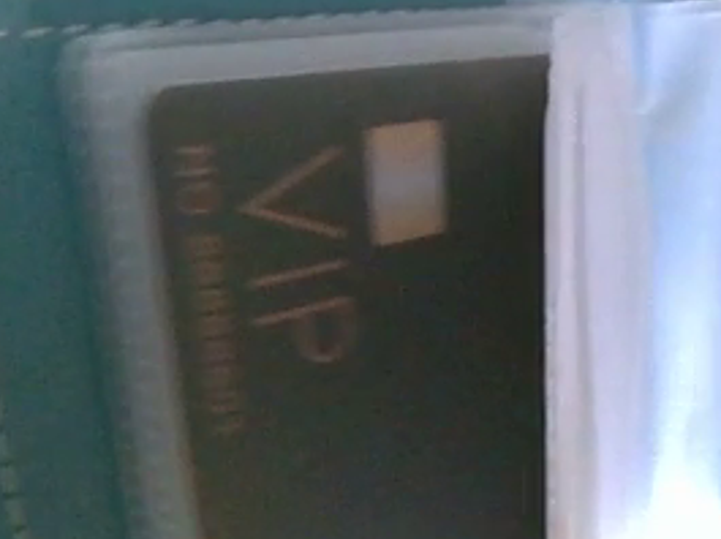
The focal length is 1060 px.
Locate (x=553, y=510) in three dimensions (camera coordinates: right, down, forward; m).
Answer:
(0.021, 0.027, 0.114)

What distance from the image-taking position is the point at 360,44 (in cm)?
10.1

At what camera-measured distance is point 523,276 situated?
11.2 cm

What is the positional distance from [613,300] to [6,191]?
6.2 centimetres

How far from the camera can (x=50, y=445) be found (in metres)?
0.096

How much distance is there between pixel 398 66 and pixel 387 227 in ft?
0.049

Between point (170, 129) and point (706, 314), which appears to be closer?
point (170, 129)

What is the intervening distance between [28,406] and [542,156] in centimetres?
5.5

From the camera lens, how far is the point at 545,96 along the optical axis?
0.360ft

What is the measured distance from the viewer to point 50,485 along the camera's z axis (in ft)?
0.319

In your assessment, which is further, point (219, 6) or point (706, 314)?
point (706, 314)

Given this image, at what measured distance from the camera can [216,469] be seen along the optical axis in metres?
0.101

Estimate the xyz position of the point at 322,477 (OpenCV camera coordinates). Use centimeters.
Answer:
(-0.4, 2.1, 10.6)

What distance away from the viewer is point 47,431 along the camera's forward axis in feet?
0.316

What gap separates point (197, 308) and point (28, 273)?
0.046 ft

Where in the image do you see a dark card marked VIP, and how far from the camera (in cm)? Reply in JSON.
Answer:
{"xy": [330, 409], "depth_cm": 10.5}

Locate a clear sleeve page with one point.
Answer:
[591, 357]

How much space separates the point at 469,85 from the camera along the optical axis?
0.106 m
